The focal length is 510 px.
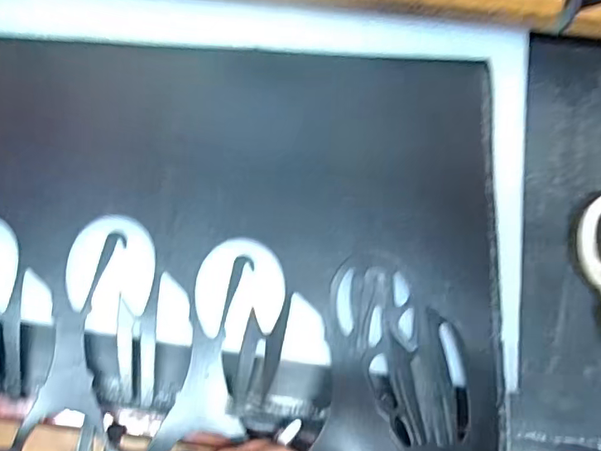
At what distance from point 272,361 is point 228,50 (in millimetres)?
331

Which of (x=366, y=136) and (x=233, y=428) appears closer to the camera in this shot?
(x=233, y=428)

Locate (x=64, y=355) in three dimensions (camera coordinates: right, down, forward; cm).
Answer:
(-22.2, 12.2, 43.5)

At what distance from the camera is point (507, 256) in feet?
1.79

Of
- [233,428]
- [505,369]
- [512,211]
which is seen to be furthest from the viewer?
[512,211]

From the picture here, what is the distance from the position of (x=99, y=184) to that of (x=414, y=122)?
32.8 centimetres

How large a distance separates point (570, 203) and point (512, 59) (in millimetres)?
164

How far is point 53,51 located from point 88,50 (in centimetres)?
3.7

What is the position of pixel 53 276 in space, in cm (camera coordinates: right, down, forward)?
(-24.1, 4.9, 45.6)

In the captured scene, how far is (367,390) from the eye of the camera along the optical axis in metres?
0.47

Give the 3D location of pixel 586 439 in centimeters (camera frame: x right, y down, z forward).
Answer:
(27.1, 21.1, 53.6)

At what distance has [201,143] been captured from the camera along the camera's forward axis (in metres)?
0.52

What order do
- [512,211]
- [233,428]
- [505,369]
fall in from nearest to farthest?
[233,428]
[505,369]
[512,211]

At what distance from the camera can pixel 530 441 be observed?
1.733 feet

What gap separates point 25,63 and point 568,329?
62.1cm

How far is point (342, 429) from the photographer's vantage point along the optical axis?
1.481ft

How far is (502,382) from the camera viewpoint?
19.84 inches

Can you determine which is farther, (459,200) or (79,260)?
(459,200)

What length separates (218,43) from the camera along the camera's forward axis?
0.56 m

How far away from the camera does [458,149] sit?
571mm

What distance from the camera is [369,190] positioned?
0.54 metres

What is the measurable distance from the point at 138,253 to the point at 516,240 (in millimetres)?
373

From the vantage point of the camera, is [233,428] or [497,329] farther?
[497,329]
